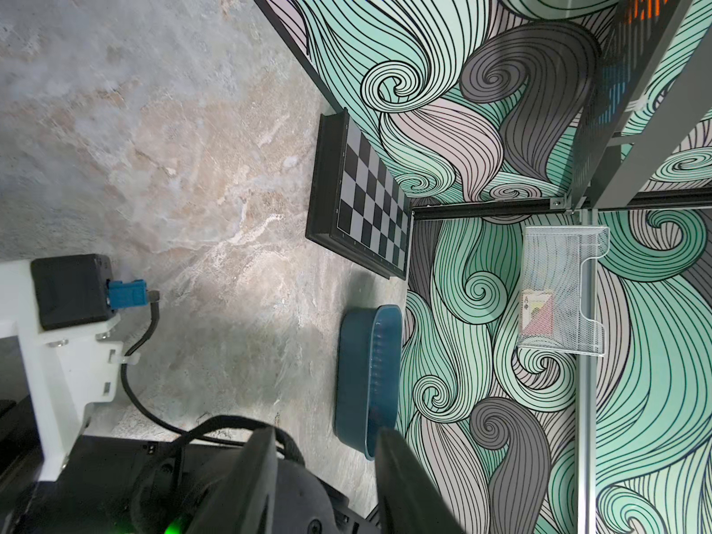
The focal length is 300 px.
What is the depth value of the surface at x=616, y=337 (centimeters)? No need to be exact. 74 centimeters.
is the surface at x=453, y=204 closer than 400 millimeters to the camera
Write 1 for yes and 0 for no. 0
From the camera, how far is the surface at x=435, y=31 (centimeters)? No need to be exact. 42 centimeters.
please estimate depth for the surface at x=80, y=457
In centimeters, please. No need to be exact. 13 centimeters.
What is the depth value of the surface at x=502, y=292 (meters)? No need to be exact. 0.84 meters.
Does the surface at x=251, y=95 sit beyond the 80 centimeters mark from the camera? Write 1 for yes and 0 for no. 0
